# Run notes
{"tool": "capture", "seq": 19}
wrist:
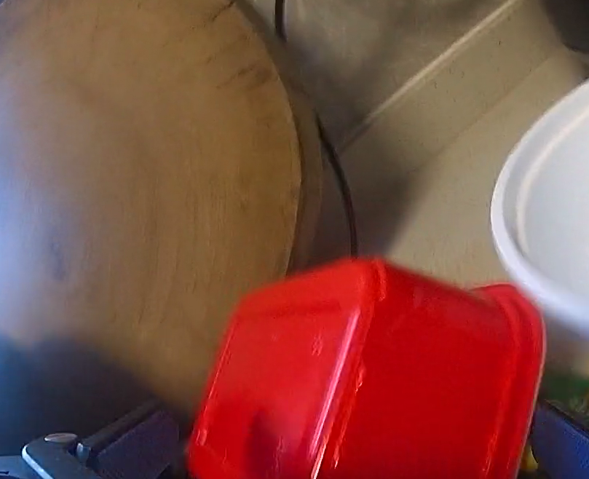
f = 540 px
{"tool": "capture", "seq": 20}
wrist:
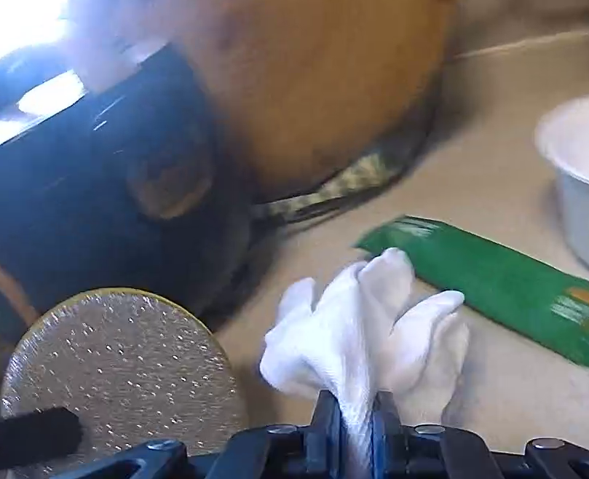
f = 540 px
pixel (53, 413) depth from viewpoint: 17.7 centimeters
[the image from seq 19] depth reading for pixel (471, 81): 40.9 centimeters
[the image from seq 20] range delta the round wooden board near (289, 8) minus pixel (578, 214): 13.9 centimeters
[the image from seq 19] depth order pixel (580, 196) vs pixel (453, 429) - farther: pixel (580, 196)
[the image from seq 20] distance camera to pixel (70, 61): 27.7 centimeters
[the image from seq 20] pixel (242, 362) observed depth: 34.1 centimeters
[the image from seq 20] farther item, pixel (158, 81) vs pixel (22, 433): pixel (158, 81)
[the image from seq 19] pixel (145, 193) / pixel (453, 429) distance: 24.1 centimeters
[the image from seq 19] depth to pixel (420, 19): 40.5 centimeters
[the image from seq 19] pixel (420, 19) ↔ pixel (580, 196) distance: 29.1 centimeters
